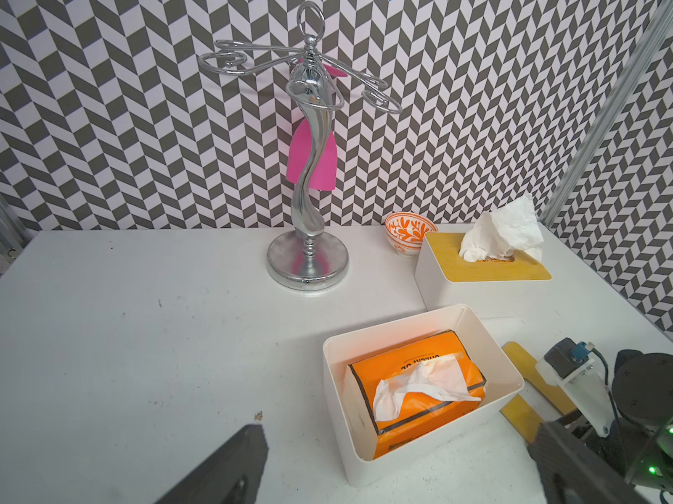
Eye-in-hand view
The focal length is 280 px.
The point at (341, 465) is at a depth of 0.308 meters.
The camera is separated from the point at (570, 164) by 0.701 meters.
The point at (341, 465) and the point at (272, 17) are 0.562 meters apart.
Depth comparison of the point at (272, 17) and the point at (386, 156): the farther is the point at (386, 156).
